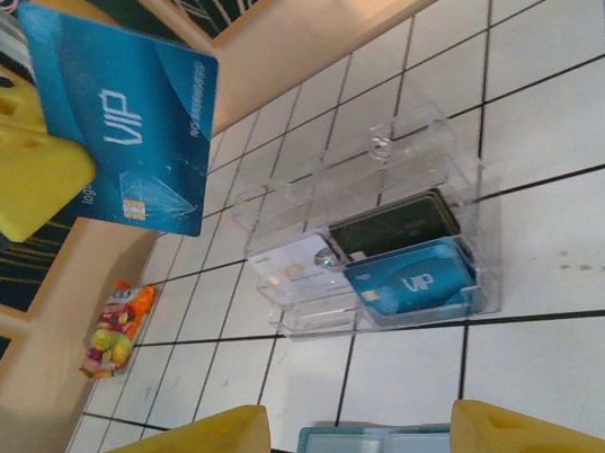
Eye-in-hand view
Prompt: With pixel x growing to the right, is the x of the black card near (393, 224) minus the x of the blue credit card near (124, 123) negative or positive?
Response: positive

Prompt: To start with the rightmost of the two items in the image, which should the arm pick up, the blue credit card near (124, 123) or the black card near (393, 224)?
Response: the black card

